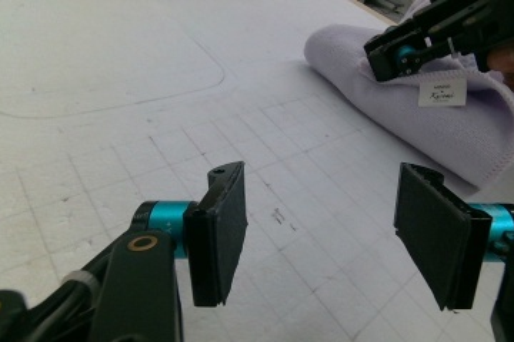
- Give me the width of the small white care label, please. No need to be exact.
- 17 millimeters
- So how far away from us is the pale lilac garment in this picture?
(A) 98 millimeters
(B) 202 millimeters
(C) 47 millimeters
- (B) 202 millimeters
